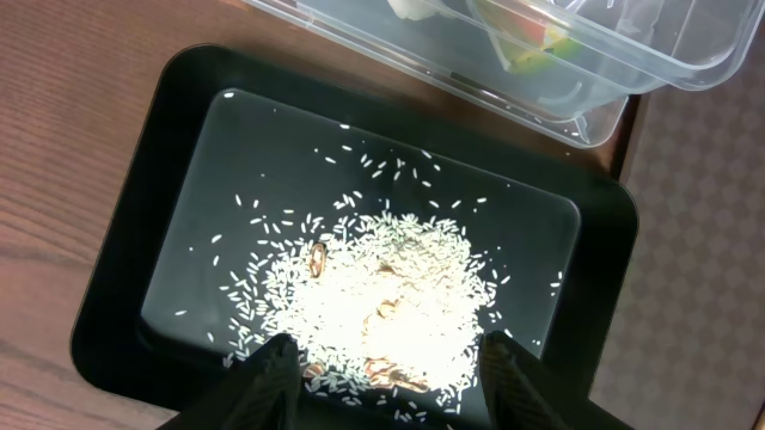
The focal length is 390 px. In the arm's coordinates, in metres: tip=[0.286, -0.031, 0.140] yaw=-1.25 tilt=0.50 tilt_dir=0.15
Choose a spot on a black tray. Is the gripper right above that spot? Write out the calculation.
Black tray: pixel (558, 221)
Where the gripper would land: (361, 279)
Error right in the picture: about 0.128 m
Error up in the picture: about 0.037 m
Picture right, in the arm's axes = (cos(yaw), sin(yaw)) = (cos(-1.25), sin(-1.25)) = (0.315, -0.949)
Picture up, in the arm's axes = (-sin(yaw), cos(yaw)) = (0.949, 0.315)
Move = error right * picture right + error up * picture up = 0.128 * (0.315, -0.949) + 0.037 * (0.949, 0.315) = (0.075, -0.110) m
Goal = tip + move = (0.286, -0.031) + (0.075, -0.110) = (0.361, -0.141) m
Distance to move = sqrt(0.075^2 + (-0.110)^2) = 0.133 m
Lined up (within 0.02 m)? 0.133 >= 0.02, so no
